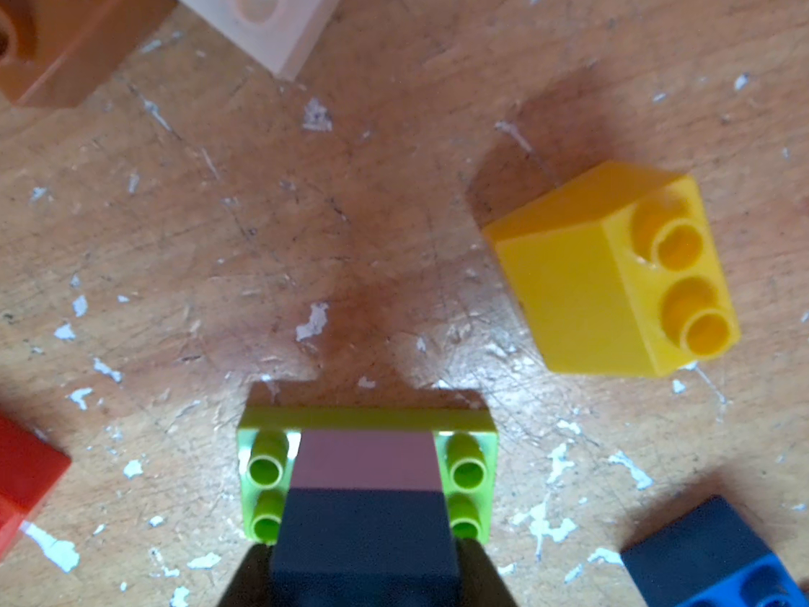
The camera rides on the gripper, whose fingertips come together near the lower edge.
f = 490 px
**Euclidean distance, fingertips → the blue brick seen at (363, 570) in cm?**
1.9cm

